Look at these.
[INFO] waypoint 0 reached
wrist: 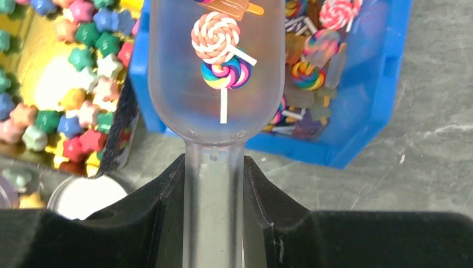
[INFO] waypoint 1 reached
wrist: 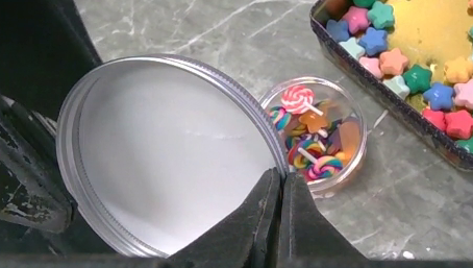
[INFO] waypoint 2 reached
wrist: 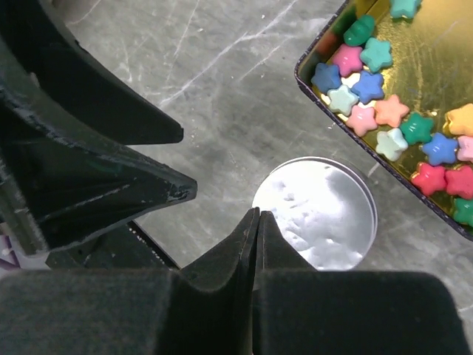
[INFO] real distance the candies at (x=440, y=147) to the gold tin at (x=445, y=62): 6 cm
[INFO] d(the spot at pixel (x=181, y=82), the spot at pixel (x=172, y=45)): 4 cm
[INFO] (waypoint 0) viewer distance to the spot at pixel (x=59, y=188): 28 cm
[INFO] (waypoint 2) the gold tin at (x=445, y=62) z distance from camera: 22 cm
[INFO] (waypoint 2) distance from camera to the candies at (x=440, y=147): 21 cm
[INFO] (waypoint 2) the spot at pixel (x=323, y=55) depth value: 23 cm
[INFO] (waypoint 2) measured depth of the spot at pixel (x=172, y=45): 32 cm
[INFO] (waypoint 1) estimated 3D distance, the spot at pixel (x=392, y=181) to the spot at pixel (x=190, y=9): 25 cm
